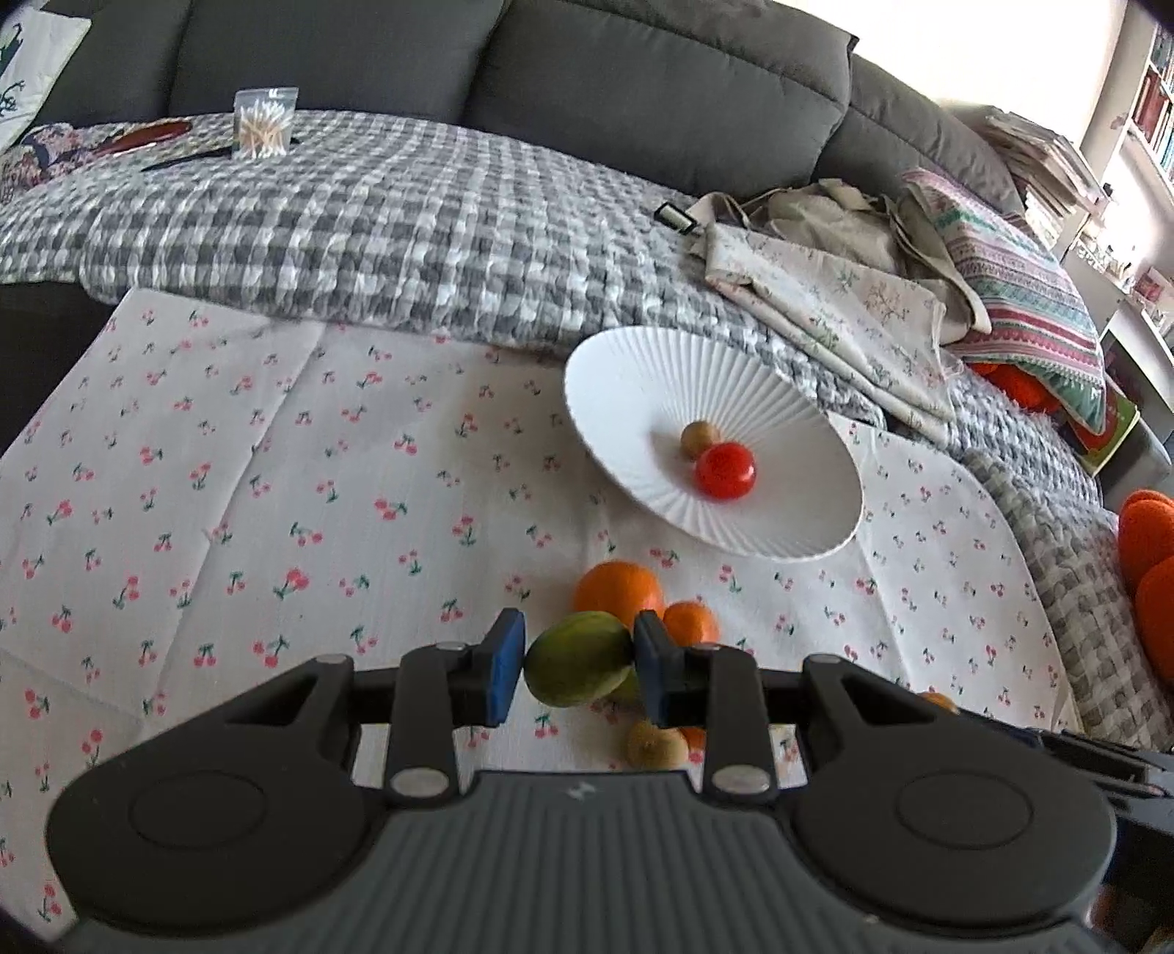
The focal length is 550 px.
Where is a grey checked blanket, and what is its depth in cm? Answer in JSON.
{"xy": [393, 223], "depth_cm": 36.8}
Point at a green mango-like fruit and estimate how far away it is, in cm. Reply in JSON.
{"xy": [580, 657], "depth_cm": 13.8}
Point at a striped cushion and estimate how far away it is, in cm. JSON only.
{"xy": [1021, 339], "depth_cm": 51.4}
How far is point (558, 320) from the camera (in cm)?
39.0
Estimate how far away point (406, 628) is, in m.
0.234
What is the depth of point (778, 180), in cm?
73.9
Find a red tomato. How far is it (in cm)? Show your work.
Location: (727, 472)
Opposite edges: (725, 442), (725, 499)
Apparent size = 499 − 442 = 57 px
Physical size ≈ 3.6 cm
Depth = focal length × physical size ÷ apparent size = 550 × 3.6 ÷ 57 = 34.7 cm
